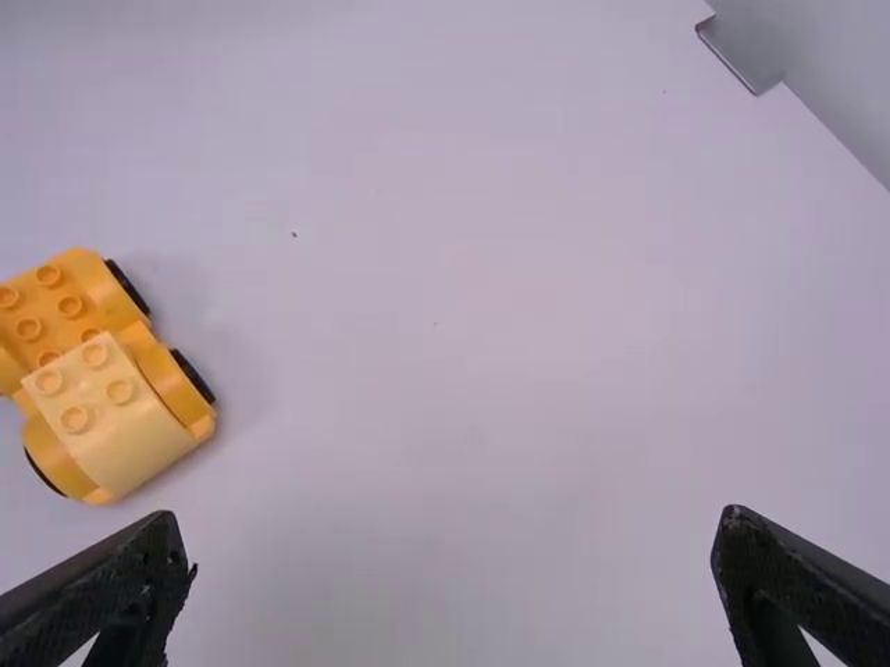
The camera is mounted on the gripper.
To tow the paler yellow curved block @ (118, 418) toward the nearer side edge of the picture, do you pull it right? no
Would the car survive a crop that discards everything to the right of the gripper? yes
Would cropping away the left half of this picture keep the car in view? no
